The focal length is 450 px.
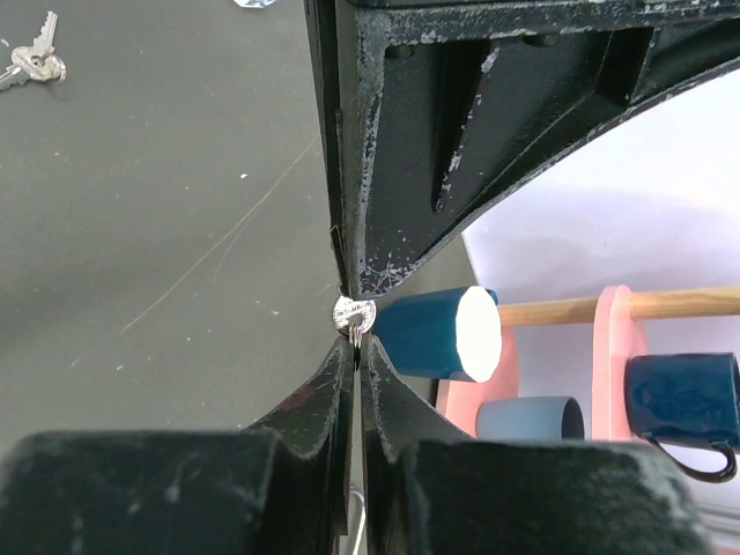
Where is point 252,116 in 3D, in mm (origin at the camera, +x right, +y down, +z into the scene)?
(-98, -138, 376)

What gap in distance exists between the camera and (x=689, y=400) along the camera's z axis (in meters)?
0.40

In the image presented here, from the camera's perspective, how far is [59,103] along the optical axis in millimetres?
269

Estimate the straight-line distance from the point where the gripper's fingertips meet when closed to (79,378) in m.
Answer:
0.20

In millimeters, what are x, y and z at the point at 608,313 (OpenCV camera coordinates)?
(235, 32, 443)

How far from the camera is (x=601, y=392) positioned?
40.8 centimetres

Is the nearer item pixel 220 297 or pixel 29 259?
pixel 29 259

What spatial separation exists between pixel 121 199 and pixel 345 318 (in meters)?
0.23

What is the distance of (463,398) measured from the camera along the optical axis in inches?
20.75

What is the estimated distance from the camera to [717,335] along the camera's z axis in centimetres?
53.8

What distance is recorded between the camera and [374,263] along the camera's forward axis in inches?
4.73

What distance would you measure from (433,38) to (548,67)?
36 millimetres

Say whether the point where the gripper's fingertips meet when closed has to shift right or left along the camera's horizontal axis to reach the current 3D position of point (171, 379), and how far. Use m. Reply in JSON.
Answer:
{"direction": "left", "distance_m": 0.130}

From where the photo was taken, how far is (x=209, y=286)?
332 mm

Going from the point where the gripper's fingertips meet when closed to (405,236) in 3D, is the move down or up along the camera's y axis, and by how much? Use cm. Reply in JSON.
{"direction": "up", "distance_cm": 3.2}

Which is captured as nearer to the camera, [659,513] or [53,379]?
[659,513]

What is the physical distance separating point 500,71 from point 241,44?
0.35m

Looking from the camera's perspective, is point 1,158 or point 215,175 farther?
point 215,175

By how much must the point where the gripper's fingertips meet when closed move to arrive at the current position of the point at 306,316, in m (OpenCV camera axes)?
(-0.052, 0.011, 0.250)

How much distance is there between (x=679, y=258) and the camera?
0.53 metres

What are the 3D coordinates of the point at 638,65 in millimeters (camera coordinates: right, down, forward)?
(54, -44, 90)

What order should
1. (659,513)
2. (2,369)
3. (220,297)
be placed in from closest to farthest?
(659,513), (2,369), (220,297)

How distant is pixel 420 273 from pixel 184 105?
0.31 m

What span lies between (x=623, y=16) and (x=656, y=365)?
17.43 inches

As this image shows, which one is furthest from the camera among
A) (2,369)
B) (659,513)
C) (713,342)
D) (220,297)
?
(713,342)

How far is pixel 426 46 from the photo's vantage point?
0.267 feet

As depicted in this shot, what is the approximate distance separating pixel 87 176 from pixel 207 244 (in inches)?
3.44
